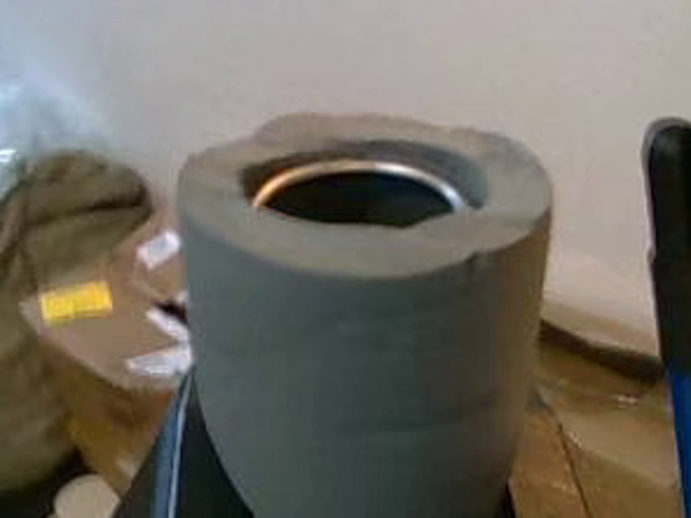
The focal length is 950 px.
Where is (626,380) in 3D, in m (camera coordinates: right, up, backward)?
(0.246, -0.107, -0.864)

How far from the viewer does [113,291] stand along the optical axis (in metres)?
1.321

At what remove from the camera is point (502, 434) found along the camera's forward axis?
68 millimetres

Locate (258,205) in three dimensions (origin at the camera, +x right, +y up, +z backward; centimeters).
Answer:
(-0.6, 0.4, -6.8)

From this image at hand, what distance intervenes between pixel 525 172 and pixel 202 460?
0.034 metres

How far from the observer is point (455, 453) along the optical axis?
6.6 cm

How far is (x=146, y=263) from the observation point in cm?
136.4

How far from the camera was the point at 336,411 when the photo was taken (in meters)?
0.062

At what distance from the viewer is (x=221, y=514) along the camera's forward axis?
0.072 metres

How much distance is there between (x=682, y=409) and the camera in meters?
0.414

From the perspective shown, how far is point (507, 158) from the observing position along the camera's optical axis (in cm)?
7.5

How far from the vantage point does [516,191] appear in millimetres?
71

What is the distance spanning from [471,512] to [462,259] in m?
0.021

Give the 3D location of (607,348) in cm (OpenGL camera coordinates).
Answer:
(23.6, -8.0, -88.5)
